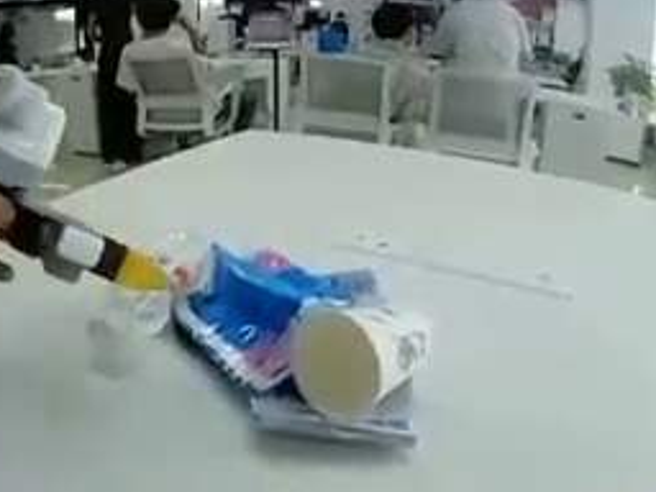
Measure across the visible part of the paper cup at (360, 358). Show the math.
Actual size ≈ 6.6 cm
Edge pixels: (360, 308), (360, 416)
Apparent size = 416 − 308 = 108 px
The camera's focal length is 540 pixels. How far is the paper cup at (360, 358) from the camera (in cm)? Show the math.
Distance from the camera = focal length × actual size / apparent size = 540 × 6.6 / 108 = 33.0 cm
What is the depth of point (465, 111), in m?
2.115
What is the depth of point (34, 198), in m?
0.337
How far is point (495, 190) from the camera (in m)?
0.864
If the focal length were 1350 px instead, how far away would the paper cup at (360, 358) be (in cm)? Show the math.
Distance from the camera = focal length × actual size / apparent size = 1350 × 6.6 / 108 = 82.5 cm
